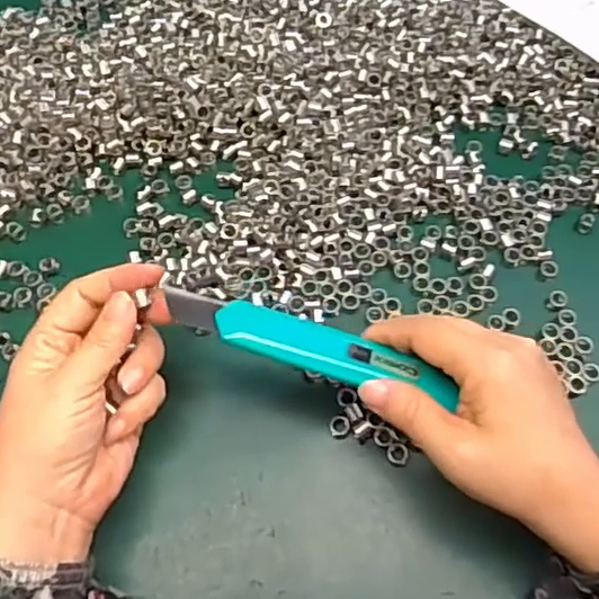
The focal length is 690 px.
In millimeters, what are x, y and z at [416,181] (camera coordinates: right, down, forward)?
(77, -78, 437)

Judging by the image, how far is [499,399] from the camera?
0.286m

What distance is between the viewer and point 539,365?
29.8 cm

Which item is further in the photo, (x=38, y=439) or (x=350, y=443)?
(x=350, y=443)

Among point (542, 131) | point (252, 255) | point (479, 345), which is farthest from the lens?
point (542, 131)

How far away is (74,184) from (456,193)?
0.820ft

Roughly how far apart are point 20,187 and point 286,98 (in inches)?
7.04

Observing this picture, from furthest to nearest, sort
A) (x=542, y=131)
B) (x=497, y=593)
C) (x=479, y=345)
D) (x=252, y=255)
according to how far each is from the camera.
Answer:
(x=542, y=131)
(x=252, y=255)
(x=497, y=593)
(x=479, y=345)

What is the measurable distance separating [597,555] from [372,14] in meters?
0.381

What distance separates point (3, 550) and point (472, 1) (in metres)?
0.456

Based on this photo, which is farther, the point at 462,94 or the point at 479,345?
the point at 462,94

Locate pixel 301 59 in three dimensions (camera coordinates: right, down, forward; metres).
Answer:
(0.002, -0.169, 0.466)

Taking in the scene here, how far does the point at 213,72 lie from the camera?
1.520 feet

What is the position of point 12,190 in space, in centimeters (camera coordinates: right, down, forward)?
(-18.1, -7.2, 45.0)

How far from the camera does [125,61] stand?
48.7 cm

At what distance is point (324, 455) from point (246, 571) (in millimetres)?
67

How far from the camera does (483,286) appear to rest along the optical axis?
0.403 metres

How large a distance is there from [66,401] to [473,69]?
343mm

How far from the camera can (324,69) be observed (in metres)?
0.464

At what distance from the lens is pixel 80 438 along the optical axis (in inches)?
12.37

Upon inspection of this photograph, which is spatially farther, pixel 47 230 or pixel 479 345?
pixel 47 230

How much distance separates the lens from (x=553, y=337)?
15.30 inches

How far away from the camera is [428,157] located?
17.58 inches
